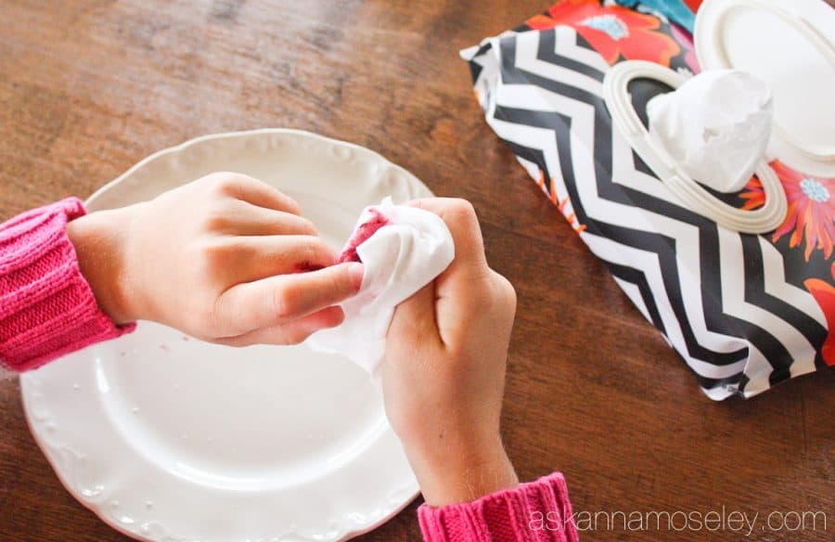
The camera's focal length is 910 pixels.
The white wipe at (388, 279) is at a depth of 0.408 metres.
